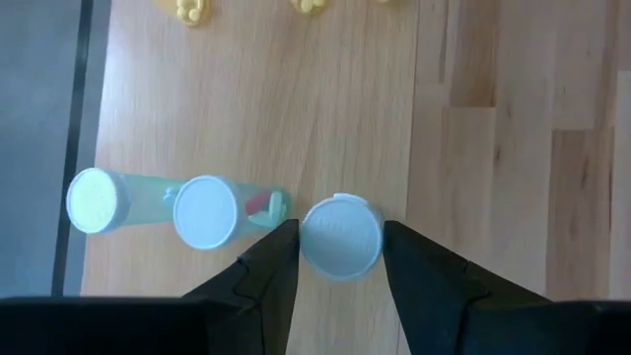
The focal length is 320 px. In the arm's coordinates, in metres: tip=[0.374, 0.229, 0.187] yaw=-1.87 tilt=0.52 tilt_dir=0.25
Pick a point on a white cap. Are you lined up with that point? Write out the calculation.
White cap: at (340, 228)
Going straight down, the gripper lands at: (347, 235)
Offset right in the picture ≈ 0.001 m
Offset up in the picture ≈ 0.003 m
Picture right, in the arm's axes = (cos(yaw), sin(yaw)) = (cos(-1.87), sin(-1.87)) = (-0.295, -0.956)
Picture up, in the arm's axes = (-sin(yaw), cos(yaw)) = (0.956, -0.295)
Move = offset right · picture right + offset up · picture up = 0.001 · (-0.295, -0.956) + 0.003 · (0.956, -0.295) = (0.003, -0.002) m
Target = tip + move = (0.374, 0.229) + (0.003, -0.002) = (0.377, 0.227) m
Length of the move = √(0.003² + (-0.002)²) = 0.004 m
Lined up (within 0.02 m)? 0.004 < 0.02, so yes
